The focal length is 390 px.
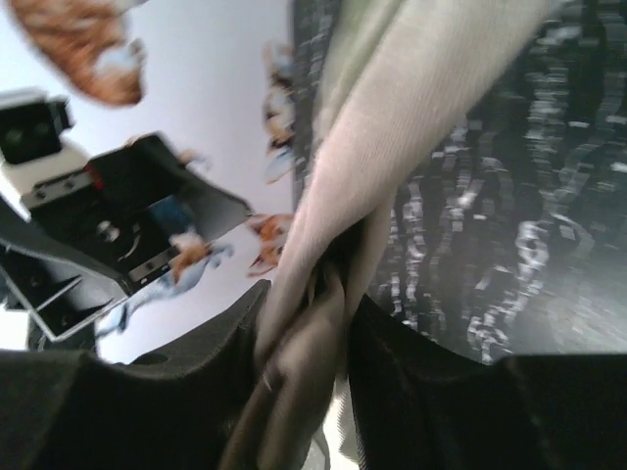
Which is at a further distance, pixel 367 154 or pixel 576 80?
pixel 576 80

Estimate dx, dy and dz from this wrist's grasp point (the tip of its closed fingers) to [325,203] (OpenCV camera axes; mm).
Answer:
(6, -29, -47)

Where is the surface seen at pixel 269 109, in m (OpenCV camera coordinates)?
(-0.095, -0.278, 0.820)

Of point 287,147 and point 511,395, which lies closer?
point 511,395

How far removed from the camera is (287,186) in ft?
2.893

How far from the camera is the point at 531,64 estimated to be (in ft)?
1.104

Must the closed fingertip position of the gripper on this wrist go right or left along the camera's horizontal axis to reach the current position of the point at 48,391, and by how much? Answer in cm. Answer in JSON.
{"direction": "left", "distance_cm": 2.0}

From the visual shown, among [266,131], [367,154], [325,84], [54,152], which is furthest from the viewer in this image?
[266,131]

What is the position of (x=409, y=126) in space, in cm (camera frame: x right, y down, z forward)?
(2.4, -2.9, 9.9)

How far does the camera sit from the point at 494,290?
0.402 meters

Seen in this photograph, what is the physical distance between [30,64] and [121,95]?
135 mm

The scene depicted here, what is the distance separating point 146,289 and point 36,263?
0.592 metres

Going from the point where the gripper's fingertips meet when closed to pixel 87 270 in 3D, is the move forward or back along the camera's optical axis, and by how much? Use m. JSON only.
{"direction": "forward", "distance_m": 0.055}

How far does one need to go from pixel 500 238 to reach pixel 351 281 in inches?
12.66

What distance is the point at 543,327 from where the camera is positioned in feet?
1.177

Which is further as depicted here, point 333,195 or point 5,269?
point 5,269

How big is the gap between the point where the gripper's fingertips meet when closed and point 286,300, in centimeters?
4.3

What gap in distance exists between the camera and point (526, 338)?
376 mm

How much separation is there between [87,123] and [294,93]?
0.381 meters

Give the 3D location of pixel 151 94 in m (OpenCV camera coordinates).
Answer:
(-0.302, -0.269, 0.709)

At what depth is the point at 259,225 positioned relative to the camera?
0.871m

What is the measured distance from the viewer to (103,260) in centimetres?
26.8

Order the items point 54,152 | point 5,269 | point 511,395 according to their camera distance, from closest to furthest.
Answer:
1. point 511,395
2. point 5,269
3. point 54,152

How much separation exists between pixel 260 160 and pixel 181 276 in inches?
11.87

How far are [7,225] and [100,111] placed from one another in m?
0.548

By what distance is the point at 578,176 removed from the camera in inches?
12.36

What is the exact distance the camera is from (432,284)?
0.484 metres
